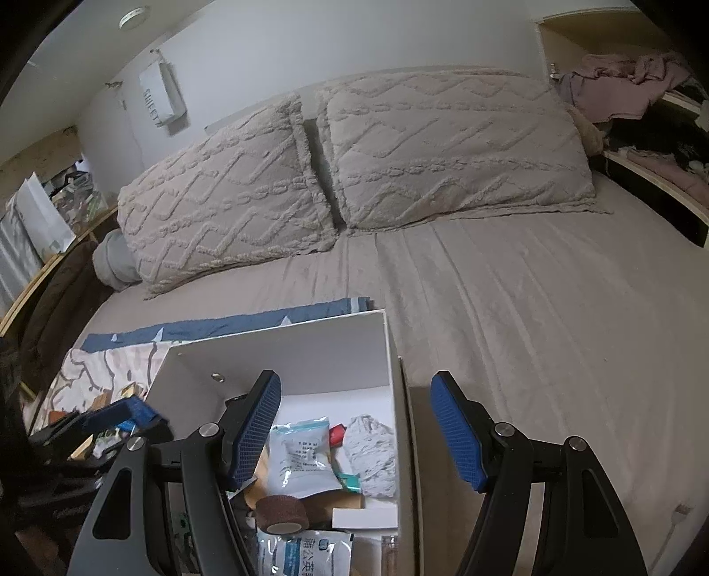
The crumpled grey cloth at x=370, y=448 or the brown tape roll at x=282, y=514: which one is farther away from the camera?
the crumpled grey cloth
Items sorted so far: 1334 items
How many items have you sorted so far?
I have sorted 1334 items so far.
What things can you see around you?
I can see a bed with two textured pillows, an open white box holding packets and a roll, shelves with folded fabric, a white bag hanging on the wall, and gripper fingers with blue pads.
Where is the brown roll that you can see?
Inside the white box
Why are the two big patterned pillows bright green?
They aren't green; the two big pillows are a beige-grey colour.
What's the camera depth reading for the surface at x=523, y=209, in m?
~0.511 meters
